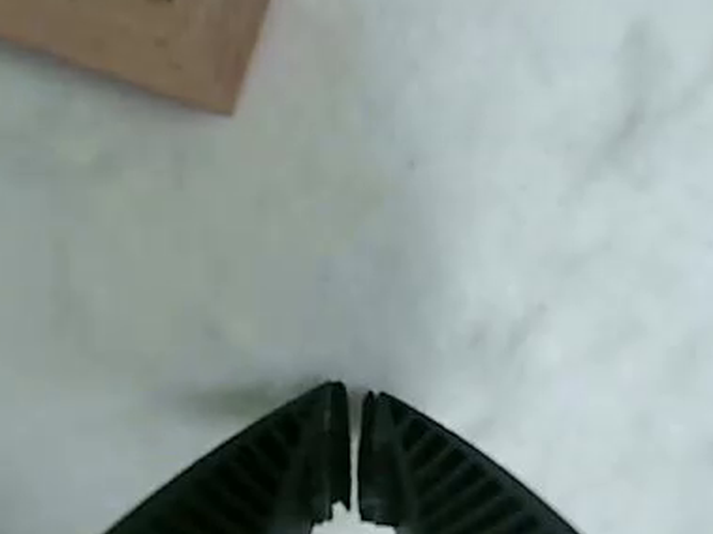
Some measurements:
So how far away from us is pixel (21, 141) in this picture?
(A) 42.1 cm
(B) 17.1 cm
(C) 26.8 cm
(D) 10.9 cm
D

Camera-to-pixel (96, 202) range?
(A) 2.6 cm
(B) 11.1 cm
(C) 5.4 cm
(D) 23.0 cm
B

please estimate depth for pixel (623, 277)
(A) 61.9 cm
(B) 20.5 cm
(C) 11.8 cm
(D) 35.6 cm
C

distance from camera to pixel (433, 78)?
(A) 11.0 cm
(B) 23.9 cm
A

Distance between pixel (373, 145) and pixel (96, 202) please
(A) 0.9 cm
(B) 3.6 cm
(C) 1.5 cm
(D) 2.3 cm
B

